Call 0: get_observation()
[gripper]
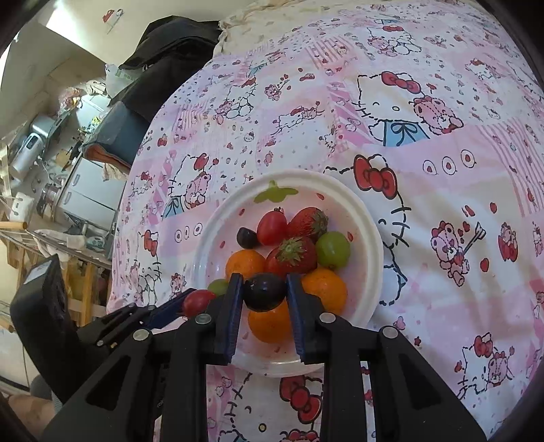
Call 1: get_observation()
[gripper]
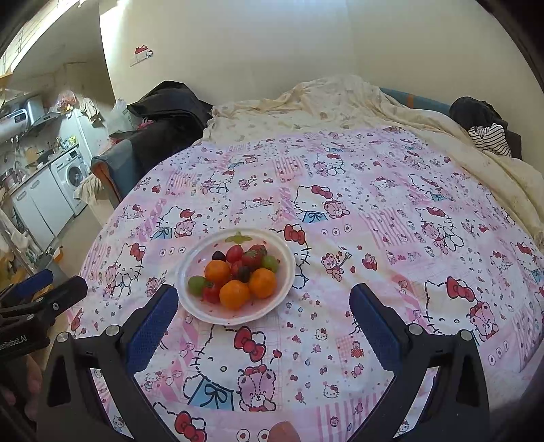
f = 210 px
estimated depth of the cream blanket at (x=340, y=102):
116.0 centimetres
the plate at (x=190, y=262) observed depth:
35.6 centimetres
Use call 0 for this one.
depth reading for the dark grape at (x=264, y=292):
11.0 centimetres
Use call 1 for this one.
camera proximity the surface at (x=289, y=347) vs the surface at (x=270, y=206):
the surface at (x=289, y=347)
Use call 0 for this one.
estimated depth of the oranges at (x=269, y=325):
15.3 centimetres
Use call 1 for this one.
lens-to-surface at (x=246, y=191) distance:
53.9 centimetres
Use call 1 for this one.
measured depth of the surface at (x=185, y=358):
22.7 centimetres
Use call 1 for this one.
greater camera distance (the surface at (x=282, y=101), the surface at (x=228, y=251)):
the surface at (x=282, y=101)
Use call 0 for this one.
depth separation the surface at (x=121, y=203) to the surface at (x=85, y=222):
132.9 centimetres
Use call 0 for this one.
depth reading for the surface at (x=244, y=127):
30.3 centimetres
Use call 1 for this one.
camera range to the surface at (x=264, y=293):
28.8 centimetres
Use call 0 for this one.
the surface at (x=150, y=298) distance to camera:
29.0 centimetres
